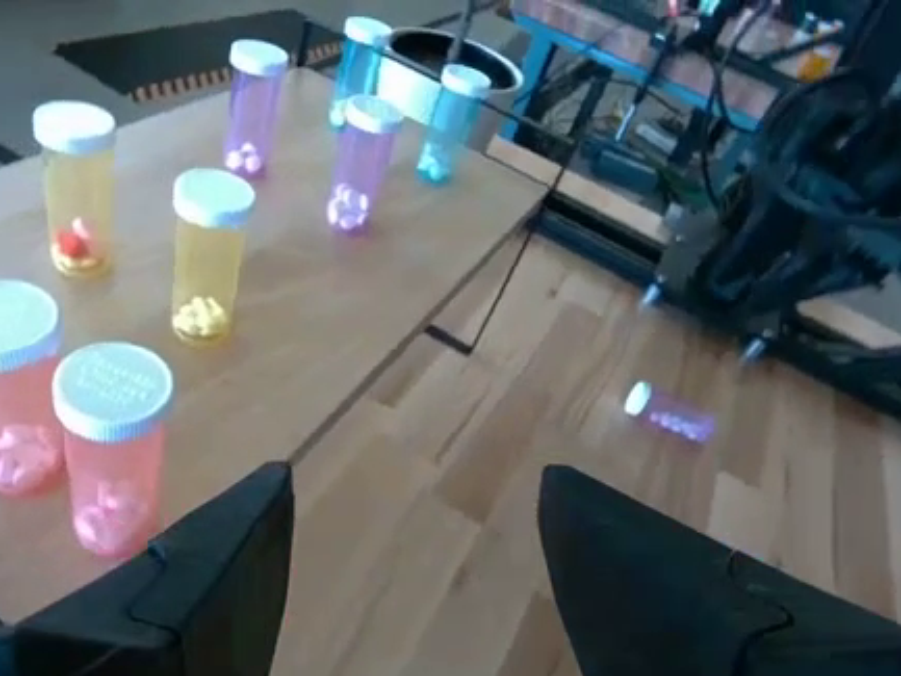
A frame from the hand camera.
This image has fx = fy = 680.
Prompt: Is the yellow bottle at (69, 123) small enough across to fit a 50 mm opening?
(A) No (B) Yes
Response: B

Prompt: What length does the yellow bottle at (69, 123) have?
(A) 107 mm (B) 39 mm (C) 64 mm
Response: C

